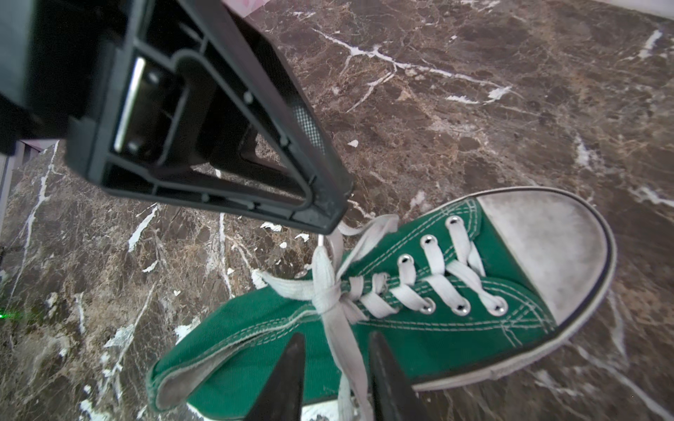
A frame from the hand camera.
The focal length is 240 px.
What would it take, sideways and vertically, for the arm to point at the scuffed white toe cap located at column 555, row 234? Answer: right by 118 mm / up by 21 mm
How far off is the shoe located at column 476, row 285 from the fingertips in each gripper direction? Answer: right by 73 mm / up by 1 mm / forward by 30 mm
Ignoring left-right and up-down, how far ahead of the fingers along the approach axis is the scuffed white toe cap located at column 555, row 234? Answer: ~43 mm
